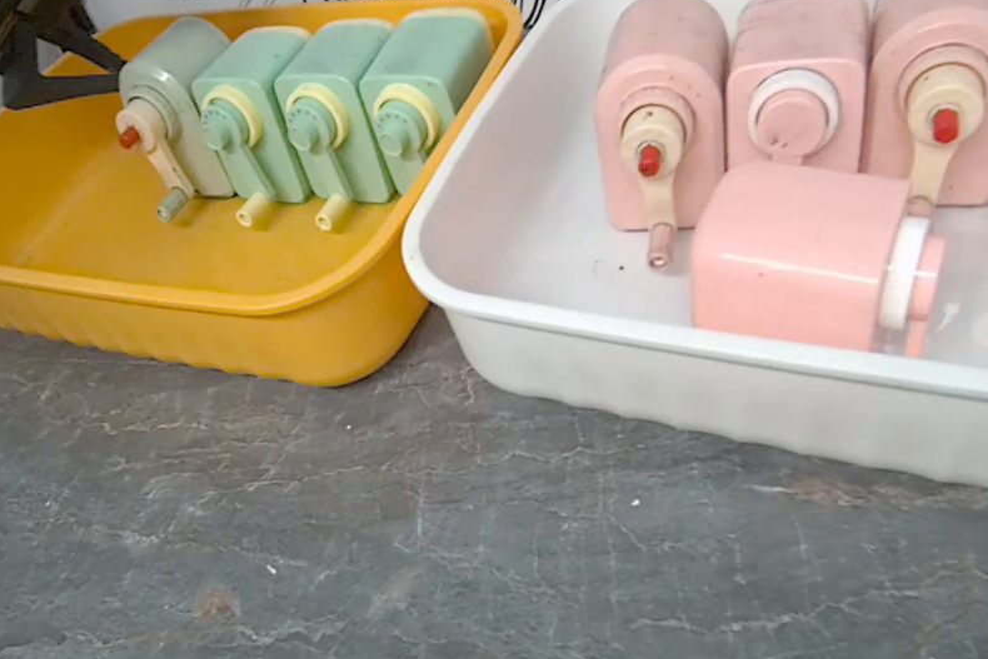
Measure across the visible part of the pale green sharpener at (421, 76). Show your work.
Physical span ≈ 8.2 cm
Endpoints: (379, 147), (461, 9)
Apparent span = √((461 − 379)² + (147 − 9)²) = 161 px
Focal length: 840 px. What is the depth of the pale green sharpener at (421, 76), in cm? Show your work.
Distance = focal length × physical span / apparent span = 840 × 8.2 / 161 = 42.8 cm
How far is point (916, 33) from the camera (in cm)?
32.6
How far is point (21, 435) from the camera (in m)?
0.447
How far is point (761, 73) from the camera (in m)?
0.348
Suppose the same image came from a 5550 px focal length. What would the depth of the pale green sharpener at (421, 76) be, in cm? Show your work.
Distance = focal length × physical span / apparent span = 5550 × 8.2 / 161 = 282.7 cm
